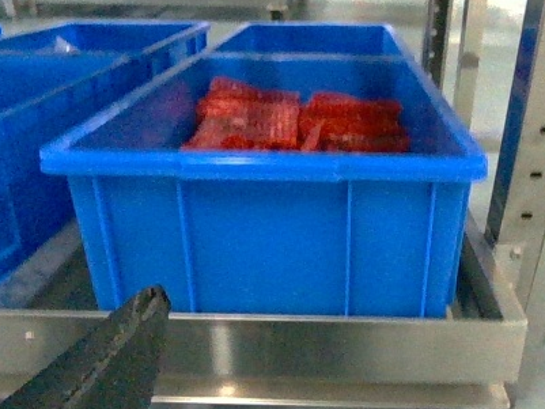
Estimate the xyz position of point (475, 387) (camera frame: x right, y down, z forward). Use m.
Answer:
(0.195, 0.177, 0.511)

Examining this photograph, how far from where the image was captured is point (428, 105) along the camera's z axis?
23.73 inches

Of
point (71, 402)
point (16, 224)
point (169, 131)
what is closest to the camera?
point (71, 402)

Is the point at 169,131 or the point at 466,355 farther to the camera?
the point at 169,131

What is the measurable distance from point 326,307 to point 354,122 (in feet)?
1.159

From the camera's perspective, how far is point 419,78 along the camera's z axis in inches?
28.04

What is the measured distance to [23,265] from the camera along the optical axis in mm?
576

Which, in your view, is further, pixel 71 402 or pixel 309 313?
pixel 309 313

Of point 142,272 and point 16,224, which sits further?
point 16,224

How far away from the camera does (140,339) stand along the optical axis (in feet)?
0.296

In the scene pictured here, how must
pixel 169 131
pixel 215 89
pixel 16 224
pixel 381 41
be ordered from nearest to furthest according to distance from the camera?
pixel 16 224
pixel 169 131
pixel 215 89
pixel 381 41

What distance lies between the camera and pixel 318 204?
0.433 metres

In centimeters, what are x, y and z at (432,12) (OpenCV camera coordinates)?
(31.9, -38.3, 104.8)

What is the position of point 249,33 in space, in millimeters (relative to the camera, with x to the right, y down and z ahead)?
(-51, -396, 1261)

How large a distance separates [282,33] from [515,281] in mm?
892

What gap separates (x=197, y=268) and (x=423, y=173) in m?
0.207

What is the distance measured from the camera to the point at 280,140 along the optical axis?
0.709 meters

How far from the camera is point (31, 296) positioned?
534mm

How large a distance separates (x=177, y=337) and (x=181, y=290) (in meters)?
0.042

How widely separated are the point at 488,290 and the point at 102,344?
492 millimetres

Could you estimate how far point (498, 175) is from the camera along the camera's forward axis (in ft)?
1.819

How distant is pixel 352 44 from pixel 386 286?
3.063ft

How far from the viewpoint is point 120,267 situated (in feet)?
1.596
